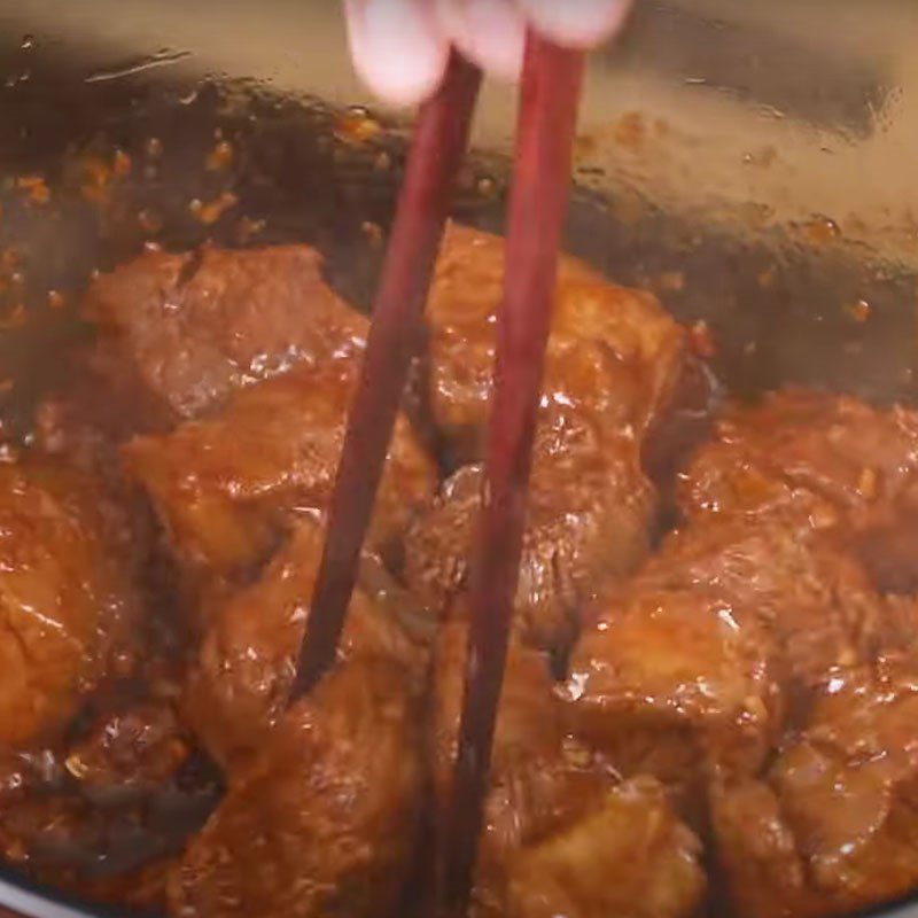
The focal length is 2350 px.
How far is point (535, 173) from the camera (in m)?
0.298
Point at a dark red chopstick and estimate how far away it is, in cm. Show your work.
Pixel: (390, 357)
Endpoints: (303, 692), (459, 59)
Size in the image = sqrt((459 - 303)^2 + (692 - 59)^2) = 652 px
Physical size: about 9.7 cm
Distance = focal length * physical size / size in the image = 2350 * 9.7 / 652 = 35.0 cm
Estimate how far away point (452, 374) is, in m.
0.484
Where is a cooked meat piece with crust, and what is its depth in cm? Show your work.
Pixel: (269, 471)
Endpoints: (149, 491), (415, 441)
Size in the image = sqrt((415 - 149)^2 + (491 - 441)^2) = 271 px
Physical size: about 5.3 cm
Distance = focal length * physical size / size in the image = 2350 * 5.3 / 271 = 46.0 cm
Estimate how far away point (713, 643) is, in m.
0.431
